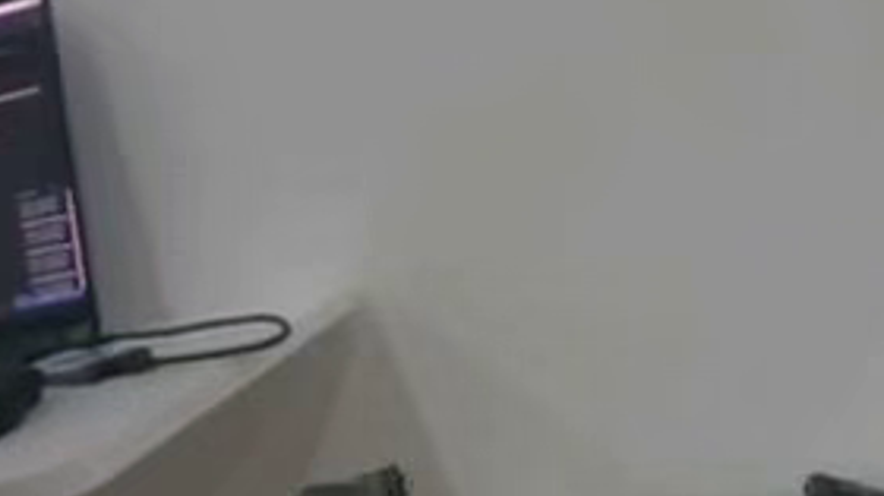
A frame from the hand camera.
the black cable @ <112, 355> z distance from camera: 572 mm.
